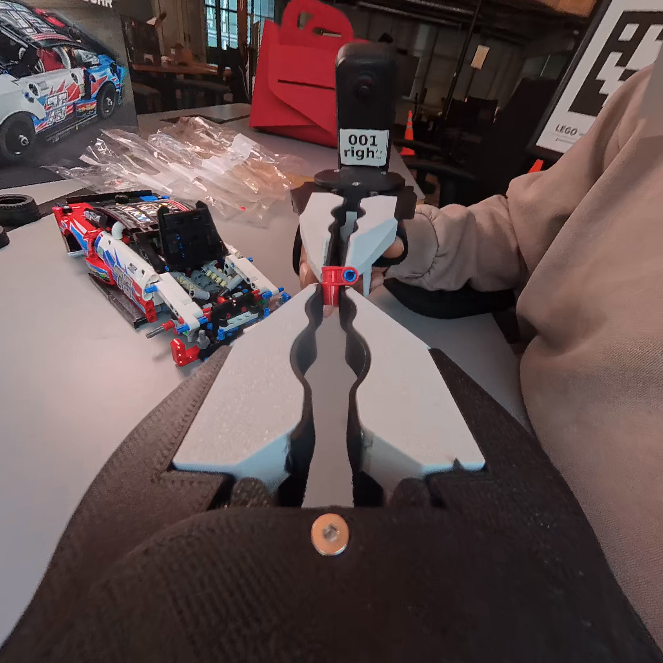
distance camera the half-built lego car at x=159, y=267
0.271 m
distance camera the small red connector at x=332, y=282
0.141 m
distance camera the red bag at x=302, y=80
0.817 m
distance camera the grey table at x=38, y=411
0.206 m
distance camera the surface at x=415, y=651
0.041 m
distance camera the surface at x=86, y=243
0.295 m
